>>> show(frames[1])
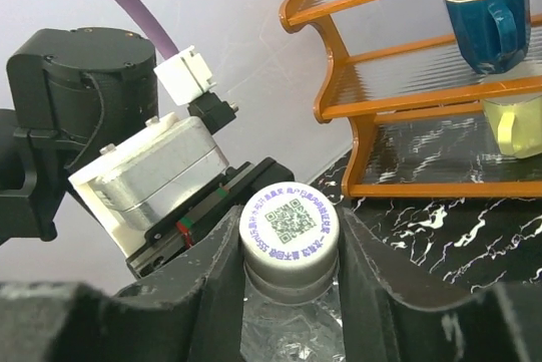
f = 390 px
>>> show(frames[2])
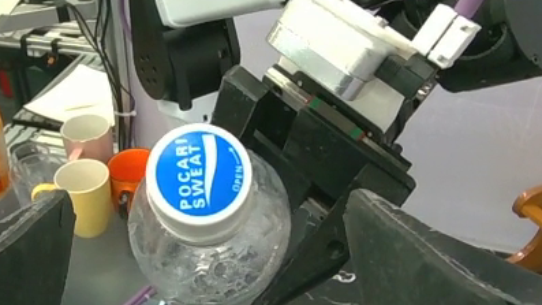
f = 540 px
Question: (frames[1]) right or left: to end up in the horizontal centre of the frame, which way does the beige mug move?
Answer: Left.

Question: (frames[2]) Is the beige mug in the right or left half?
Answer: Left.

